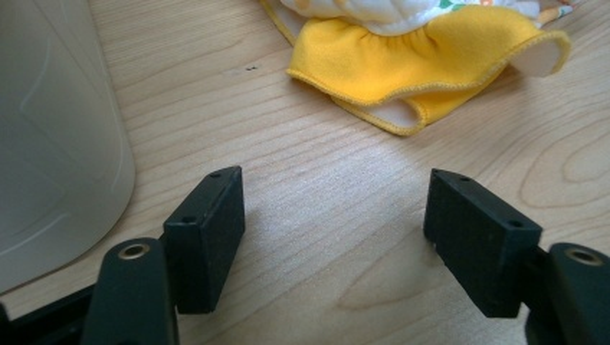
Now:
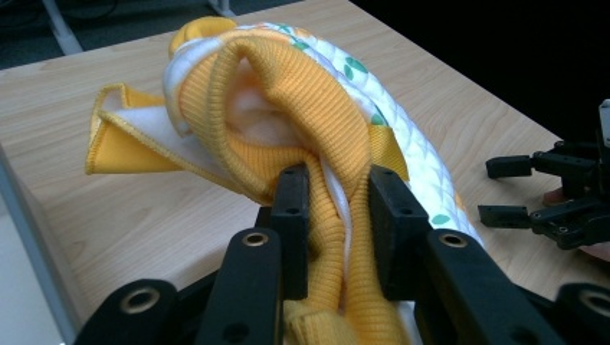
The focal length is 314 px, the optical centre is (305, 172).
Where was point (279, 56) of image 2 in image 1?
out of view
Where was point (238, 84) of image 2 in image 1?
out of view
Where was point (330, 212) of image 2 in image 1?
out of view
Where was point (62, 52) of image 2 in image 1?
out of view
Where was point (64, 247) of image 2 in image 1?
out of view
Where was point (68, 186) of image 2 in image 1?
out of view
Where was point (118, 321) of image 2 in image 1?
on the gripper
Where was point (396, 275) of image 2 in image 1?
on the gripper
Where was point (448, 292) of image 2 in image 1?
on the gripper
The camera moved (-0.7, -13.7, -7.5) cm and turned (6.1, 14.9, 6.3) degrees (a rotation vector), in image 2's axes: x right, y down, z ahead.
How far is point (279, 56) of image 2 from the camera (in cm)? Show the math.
Same point in image 1: out of view, so can't triangulate
Estimated depth ≈ 8.8 cm
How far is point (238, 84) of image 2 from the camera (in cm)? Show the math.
Same point in image 1: out of view, so can't triangulate
Estimated depth ≈ 9.3 cm
